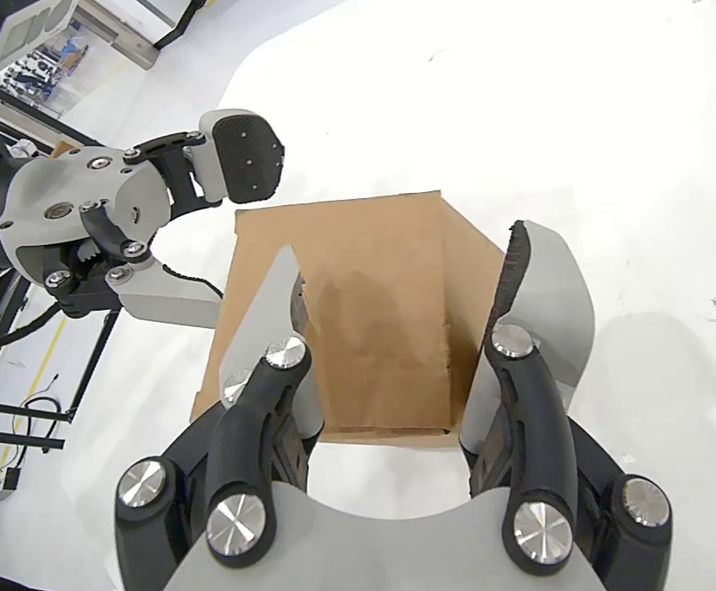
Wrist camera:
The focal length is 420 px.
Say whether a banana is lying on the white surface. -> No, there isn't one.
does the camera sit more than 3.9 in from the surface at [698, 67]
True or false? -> true
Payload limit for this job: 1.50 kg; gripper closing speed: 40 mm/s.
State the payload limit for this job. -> 1.50 kg
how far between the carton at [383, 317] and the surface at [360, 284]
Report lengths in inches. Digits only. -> 0.6
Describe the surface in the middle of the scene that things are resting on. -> It is a plain white surface with a few small dark marks.
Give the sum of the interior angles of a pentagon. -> 540 degrees
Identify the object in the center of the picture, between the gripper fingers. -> It is a brown cardboard box.
